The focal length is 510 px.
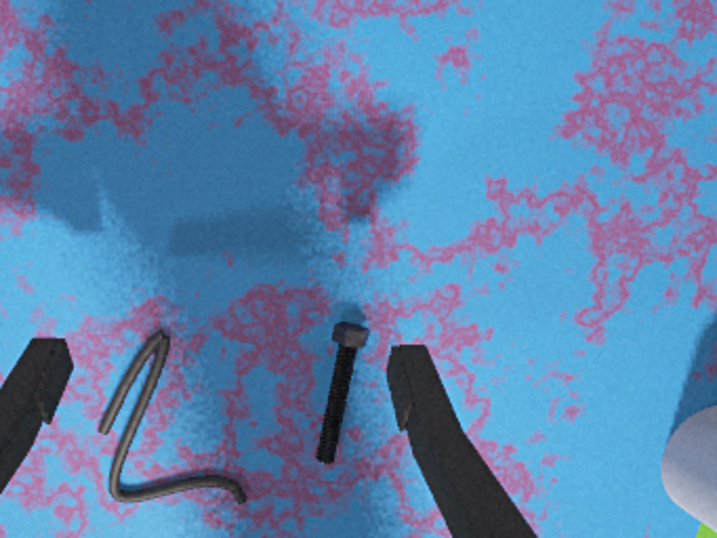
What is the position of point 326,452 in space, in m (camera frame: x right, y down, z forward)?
(-0.015, 0.074, 0.203)

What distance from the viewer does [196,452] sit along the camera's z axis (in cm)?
19.9

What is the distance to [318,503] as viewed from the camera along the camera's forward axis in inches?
8.50

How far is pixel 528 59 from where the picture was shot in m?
0.211

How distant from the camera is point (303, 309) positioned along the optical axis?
0.202m

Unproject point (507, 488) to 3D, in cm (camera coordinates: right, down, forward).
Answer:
(6.0, 9.6, 23.7)

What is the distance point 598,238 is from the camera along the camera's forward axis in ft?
0.755

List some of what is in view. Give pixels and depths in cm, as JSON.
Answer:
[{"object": "bolt", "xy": [339, 387], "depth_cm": 20.1}]

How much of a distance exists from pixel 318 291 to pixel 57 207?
0.106 metres

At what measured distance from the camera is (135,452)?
19.2cm

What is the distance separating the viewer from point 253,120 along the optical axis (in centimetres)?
18.7

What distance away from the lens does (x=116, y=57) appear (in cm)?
17.0

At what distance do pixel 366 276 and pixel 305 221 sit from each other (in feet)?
0.109
